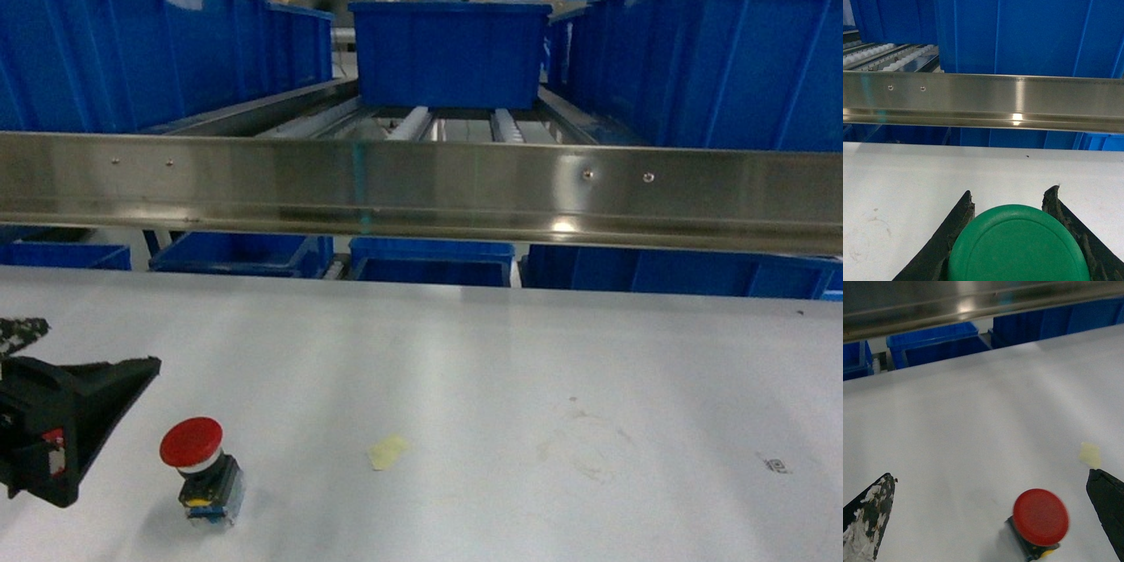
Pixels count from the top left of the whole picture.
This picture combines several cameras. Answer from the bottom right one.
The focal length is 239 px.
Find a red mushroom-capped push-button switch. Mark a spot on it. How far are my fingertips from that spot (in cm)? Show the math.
Where the fingertips would meet: pixel (994, 481), depth ≈ 10.0 cm
Red mushroom-capped push-button switch: pixel (1041, 517), depth ≈ 16.0 cm
Forward = object depth - fingertip depth = 16.0 - 10.0 = 6.0 cm
Right of the fingertips ≈ 3.6 cm
Down from the fingertips ≈ 3.8 cm
Straight-line distance = sqrt(forward^2 + right^2 + down^2) = sqrt(6.0^2 + 3.6^2 + 3.8^2) = 8.0 cm
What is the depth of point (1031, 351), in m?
0.411
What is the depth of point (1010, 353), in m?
0.407
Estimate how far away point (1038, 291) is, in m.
0.327
